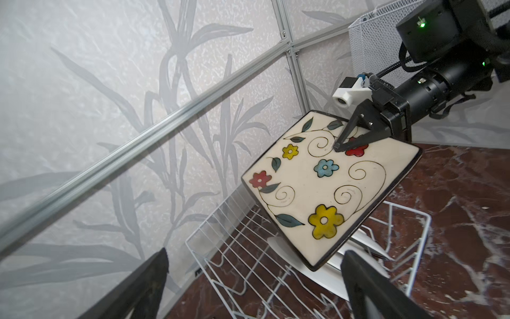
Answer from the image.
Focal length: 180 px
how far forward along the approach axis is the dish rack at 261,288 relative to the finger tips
Around 19.9 cm to go.
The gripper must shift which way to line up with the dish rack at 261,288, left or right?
Right.
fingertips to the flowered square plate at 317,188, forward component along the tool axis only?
17.0 cm or so.
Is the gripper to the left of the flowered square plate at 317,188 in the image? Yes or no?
yes
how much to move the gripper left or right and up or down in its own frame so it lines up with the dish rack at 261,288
The in-plane displacement from the gripper axis to the dish rack at 261,288 amounts to 2.0 cm right and 37.6 cm down.
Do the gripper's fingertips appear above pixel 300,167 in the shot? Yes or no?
No.
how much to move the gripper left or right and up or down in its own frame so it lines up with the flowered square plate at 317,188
It's 10.3 cm right and 7.9 cm down in the gripper's frame.
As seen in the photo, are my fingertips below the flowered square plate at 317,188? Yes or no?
Yes.
